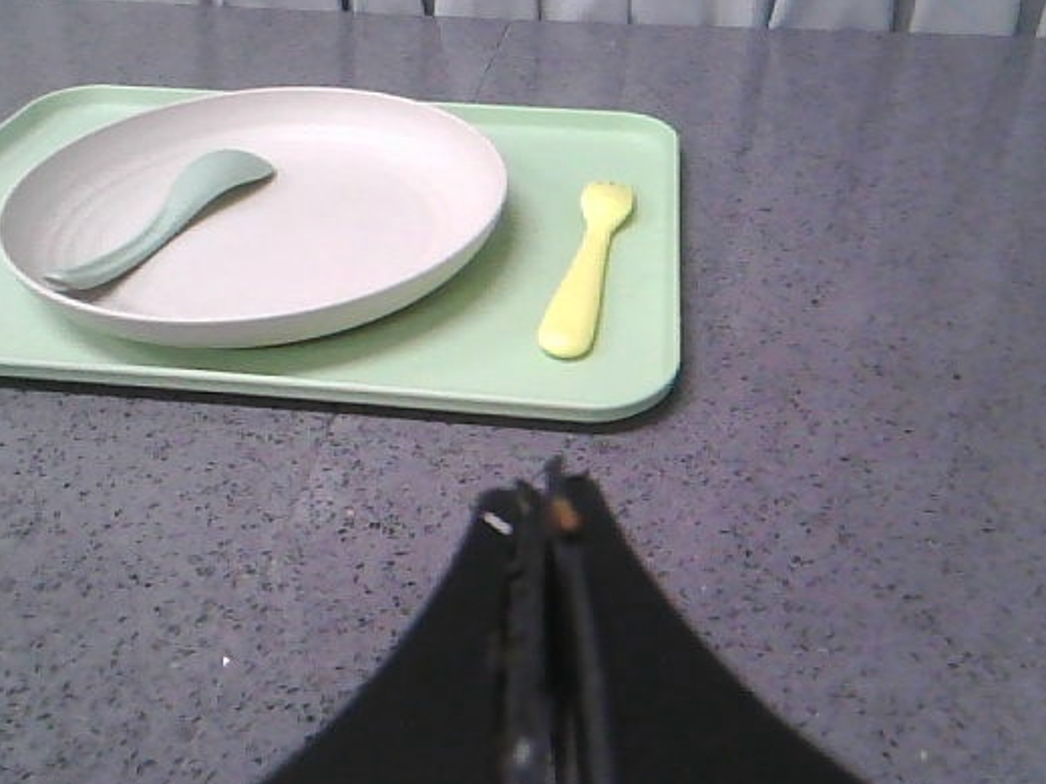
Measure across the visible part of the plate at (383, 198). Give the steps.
Physical size ≈ 21.5 cm
Edges: (1, 246), (505, 190)
Apparent size = √((505 - 1)² + (246 - 190)²) = 507 px
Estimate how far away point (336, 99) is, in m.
0.55
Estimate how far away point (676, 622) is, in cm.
8.3
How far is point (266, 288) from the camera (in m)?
0.43
